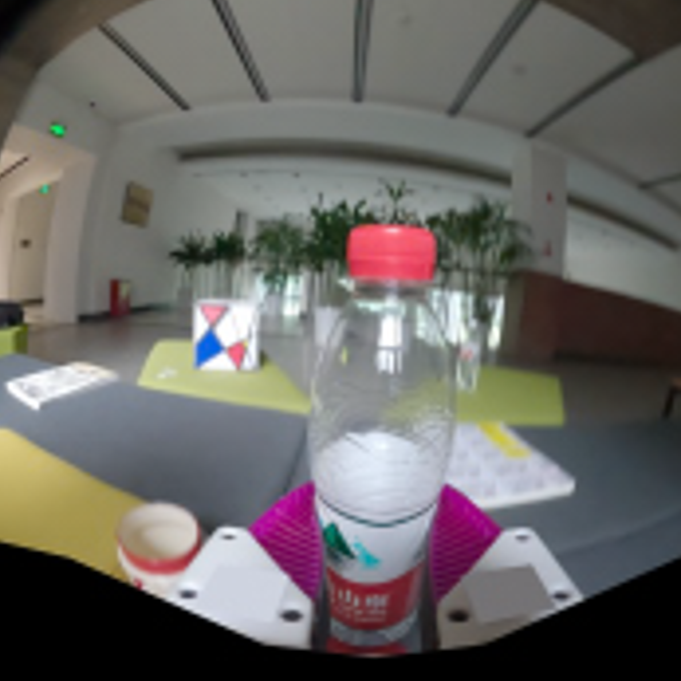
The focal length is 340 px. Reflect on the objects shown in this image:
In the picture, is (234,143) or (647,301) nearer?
(647,301)

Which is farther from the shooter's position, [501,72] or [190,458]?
[501,72]

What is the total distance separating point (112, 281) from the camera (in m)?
4.440

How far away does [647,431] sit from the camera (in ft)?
2.254

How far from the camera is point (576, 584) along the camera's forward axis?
24.2cm

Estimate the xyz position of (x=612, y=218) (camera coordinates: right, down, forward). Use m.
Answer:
(5.558, -2.613, 5.133)

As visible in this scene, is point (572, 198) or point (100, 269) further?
point (572, 198)

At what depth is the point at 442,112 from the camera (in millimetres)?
3485

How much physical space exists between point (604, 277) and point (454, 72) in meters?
7.705

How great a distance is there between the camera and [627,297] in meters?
3.905

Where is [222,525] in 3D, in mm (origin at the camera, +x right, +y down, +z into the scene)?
(-155, 231, 371)

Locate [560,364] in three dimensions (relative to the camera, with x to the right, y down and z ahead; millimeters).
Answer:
(2901, 308, 3888)

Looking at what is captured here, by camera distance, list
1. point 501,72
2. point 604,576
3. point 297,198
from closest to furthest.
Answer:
point 604,576 → point 501,72 → point 297,198

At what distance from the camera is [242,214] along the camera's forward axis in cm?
963.2

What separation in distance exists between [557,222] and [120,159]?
6.397 metres

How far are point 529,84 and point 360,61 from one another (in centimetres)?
177.4

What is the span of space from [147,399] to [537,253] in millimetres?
4394

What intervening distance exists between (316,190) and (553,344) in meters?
5.945

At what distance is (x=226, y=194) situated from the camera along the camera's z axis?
26.385ft

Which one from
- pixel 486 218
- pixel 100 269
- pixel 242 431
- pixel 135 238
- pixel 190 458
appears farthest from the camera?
pixel 135 238

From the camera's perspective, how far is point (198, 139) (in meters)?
4.646

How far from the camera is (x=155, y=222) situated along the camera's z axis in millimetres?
5430

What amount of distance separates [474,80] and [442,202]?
4470mm
